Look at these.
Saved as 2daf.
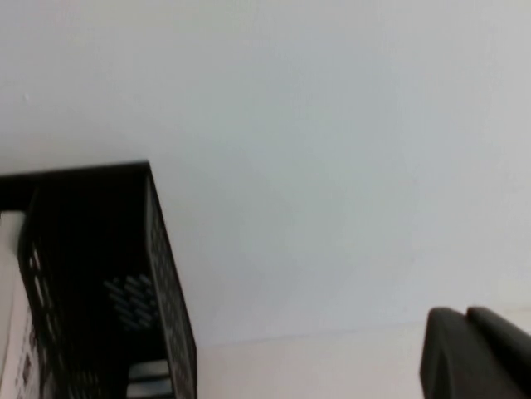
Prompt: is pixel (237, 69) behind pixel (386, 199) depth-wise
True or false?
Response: false

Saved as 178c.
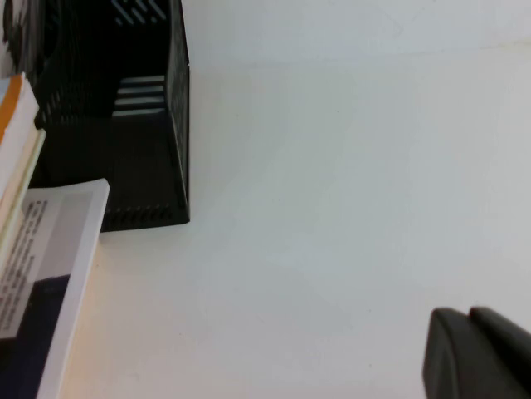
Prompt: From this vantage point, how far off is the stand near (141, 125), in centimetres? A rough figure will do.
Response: The picture puts the stand near (141, 125) at a depth of 32 centimeters.

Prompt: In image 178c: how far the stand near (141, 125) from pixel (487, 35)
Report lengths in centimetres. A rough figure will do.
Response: The distance from the stand near (141, 125) to pixel (487, 35) is 46 centimeters.

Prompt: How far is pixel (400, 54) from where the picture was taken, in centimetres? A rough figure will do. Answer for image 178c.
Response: The estimated depth of pixel (400, 54) from the camera is 59 centimeters.

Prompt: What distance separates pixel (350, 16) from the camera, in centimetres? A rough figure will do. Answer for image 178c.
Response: Pixel (350, 16) has a depth from the camera of 56 centimeters.

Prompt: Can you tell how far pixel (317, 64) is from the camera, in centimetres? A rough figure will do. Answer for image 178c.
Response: Seen from the camera, pixel (317, 64) lies at a depth of 57 centimeters.

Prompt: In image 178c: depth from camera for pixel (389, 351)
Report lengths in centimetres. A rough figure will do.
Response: Pixel (389, 351) is at a depth of 29 centimeters.

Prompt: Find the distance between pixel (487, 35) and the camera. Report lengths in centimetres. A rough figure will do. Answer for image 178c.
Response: The distance from the camera to pixel (487, 35) is 59 centimeters.

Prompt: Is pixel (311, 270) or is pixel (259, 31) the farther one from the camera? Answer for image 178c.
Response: Between pixel (311, 270) and pixel (259, 31), the more distant from the lens is pixel (259, 31).

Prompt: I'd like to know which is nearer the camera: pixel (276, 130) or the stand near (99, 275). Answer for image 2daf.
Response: Between pixel (276, 130) and the stand near (99, 275), the lens is nearest to pixel (276, 130).

